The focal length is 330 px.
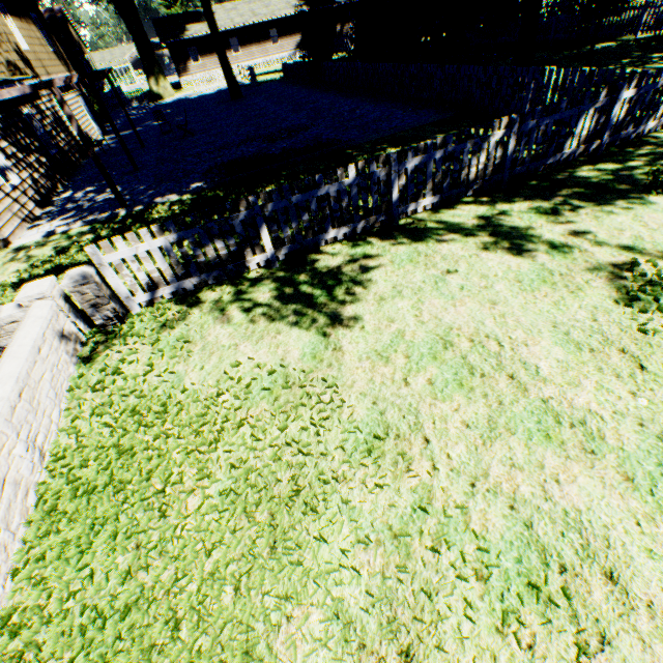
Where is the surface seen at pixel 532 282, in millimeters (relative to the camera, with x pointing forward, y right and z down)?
(4648, 2825, -690)

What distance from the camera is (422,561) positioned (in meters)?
2.54

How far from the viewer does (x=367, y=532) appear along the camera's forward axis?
2754 mm

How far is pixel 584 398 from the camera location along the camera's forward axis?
329cm

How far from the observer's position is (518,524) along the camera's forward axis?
2.62 m

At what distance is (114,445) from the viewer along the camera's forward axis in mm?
3770

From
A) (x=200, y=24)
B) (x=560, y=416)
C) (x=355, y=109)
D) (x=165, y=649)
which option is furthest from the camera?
(x=200, y=24)

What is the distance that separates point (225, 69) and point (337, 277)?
1049 inches

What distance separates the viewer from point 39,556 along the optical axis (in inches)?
118

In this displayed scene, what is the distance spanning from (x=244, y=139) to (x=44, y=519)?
1516 centimetres

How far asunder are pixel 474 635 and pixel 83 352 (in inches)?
234

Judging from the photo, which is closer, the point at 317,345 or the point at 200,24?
the point at 317,345

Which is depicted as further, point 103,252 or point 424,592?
point 103,252

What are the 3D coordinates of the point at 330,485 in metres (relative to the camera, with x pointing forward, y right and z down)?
(3.09, 0.00, 1.43)

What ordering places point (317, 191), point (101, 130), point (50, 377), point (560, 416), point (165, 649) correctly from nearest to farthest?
point (165, 649) → point (560, 416) → point (50, 377) → point (317, 191) → point (101, 130)

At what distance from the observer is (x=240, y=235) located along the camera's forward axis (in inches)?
221

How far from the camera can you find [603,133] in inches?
276

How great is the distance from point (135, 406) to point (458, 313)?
4.33 meters

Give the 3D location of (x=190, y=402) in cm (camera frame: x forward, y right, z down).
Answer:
(410, -175, 88)

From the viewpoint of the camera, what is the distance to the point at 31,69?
15156mm

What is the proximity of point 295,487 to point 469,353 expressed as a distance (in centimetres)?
245

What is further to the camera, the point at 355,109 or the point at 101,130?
the point at 101,130

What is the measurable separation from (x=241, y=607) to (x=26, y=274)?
911cm
